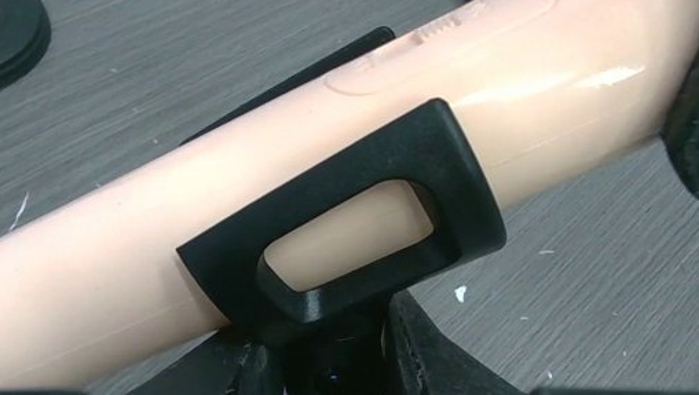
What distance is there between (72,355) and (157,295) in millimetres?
19

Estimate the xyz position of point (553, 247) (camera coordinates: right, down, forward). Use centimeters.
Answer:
(12.3, 3.0, 35.7)

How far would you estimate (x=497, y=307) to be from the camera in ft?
1.073

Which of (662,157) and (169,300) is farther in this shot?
(662,157)

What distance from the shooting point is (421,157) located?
0.082m

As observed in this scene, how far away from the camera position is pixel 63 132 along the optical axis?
34.1 centimetres

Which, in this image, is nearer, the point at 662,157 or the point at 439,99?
the point at 439,99

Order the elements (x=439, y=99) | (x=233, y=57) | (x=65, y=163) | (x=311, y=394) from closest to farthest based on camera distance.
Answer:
1. (x=439, y=99)
2. (x=311, y=394)
3. (x=65, y=163)
4. (x=233, y=57)

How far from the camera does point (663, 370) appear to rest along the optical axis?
0.323 metres

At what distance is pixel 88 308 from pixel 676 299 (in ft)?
1.159

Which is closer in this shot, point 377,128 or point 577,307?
point 377,128

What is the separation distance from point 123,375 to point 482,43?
0.804 feet

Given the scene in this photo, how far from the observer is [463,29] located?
0.294ft

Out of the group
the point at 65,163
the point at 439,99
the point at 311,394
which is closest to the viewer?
the point at 439,99

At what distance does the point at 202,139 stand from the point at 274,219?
2.0 centimetres

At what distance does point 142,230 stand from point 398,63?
4.6cm

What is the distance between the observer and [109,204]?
0.307ft

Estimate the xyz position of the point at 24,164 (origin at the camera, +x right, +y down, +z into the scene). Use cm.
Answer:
(-17.9, -1.8, 32.4)

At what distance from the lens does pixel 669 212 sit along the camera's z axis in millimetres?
390

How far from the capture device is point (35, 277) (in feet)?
0.304

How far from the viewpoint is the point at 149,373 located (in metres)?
0.273

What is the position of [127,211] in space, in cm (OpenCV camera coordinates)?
(-3.5, 0.2, 9.2)

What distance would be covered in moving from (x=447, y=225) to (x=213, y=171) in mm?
36
